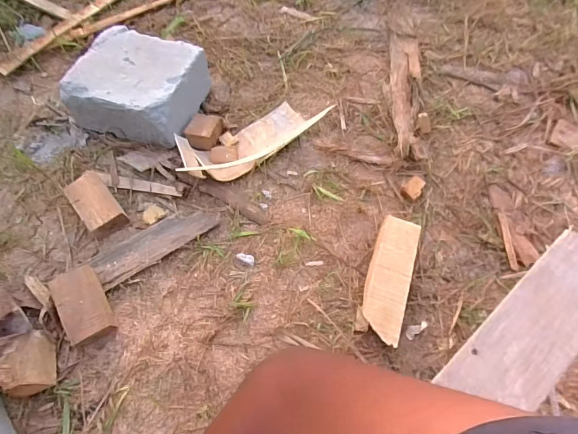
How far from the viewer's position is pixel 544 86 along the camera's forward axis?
76.8cm

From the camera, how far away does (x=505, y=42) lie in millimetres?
814

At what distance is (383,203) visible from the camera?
67.1 centimetres

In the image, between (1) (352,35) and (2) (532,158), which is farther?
(1) (352,35)

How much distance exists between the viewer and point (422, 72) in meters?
0.782

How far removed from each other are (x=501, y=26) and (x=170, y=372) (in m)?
0.919

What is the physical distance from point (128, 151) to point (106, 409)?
1.355ft

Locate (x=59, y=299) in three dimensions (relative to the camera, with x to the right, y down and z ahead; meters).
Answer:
(-0.326, 0.117, 0.556)

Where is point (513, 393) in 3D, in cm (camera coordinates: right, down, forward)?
(23.1, 18.1, 40.7)

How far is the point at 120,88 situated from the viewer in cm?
65.5

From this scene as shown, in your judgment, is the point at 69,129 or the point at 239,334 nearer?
the point at 239,334

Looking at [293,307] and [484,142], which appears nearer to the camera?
[293,307]

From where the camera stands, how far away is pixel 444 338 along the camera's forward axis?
0.581 meters

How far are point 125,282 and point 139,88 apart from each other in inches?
12.56

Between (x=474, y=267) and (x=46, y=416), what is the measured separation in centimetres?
66.4

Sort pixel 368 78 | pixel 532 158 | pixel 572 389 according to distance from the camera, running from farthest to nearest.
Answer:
1. pixel 368 78
2. pixel 532 158
3. pixel 572 389

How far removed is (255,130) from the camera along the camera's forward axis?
2.395 feet

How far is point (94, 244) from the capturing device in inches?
25.36

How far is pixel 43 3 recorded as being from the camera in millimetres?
863

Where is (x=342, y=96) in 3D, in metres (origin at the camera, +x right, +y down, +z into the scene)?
(0.104, -0.231, 0.762)

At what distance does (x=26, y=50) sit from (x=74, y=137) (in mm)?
242

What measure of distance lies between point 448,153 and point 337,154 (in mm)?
201

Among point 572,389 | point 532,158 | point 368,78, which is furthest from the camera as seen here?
point 368,78
